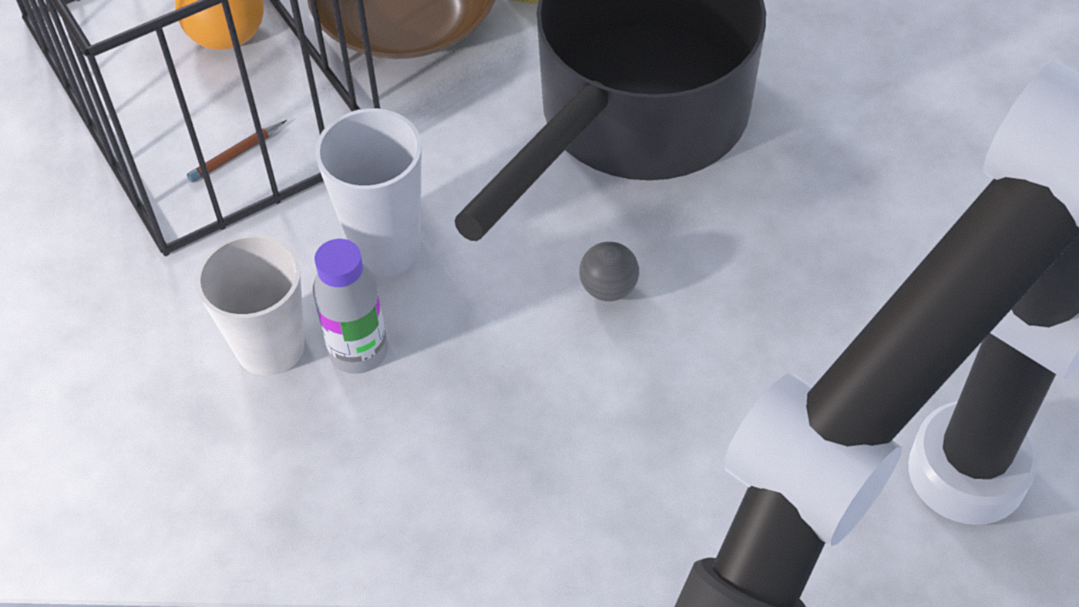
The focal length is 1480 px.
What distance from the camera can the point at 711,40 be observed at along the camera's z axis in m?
1.199

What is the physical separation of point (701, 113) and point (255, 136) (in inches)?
13.66

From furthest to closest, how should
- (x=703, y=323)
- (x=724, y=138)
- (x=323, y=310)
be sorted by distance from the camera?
1. (x=724, y=138)
2. (x=703, y=323)
3. (x=323, y=310)

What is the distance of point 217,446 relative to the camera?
1.002 metres

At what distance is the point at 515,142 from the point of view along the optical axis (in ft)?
3.779

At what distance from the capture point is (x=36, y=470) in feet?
3.264

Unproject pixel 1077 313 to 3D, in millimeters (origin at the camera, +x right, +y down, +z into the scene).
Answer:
(284, 5, 780)

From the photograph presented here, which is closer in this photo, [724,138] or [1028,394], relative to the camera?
[1028,394]

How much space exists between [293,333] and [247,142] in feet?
0.694

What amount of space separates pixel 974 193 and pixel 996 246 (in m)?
0.481

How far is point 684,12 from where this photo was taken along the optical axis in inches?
47.06

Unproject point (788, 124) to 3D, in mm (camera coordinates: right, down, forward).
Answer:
(195, -140, 1156)

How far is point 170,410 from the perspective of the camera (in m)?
1.019

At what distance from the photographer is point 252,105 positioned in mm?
1032

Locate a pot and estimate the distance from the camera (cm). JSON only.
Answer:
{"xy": [640, 65], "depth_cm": 119.0}

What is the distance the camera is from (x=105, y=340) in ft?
3.457

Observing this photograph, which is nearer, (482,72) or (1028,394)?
(1028,394)

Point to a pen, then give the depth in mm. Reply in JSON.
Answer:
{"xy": [232, 152], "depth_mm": 1142}

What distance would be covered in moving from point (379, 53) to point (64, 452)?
39.2 cm
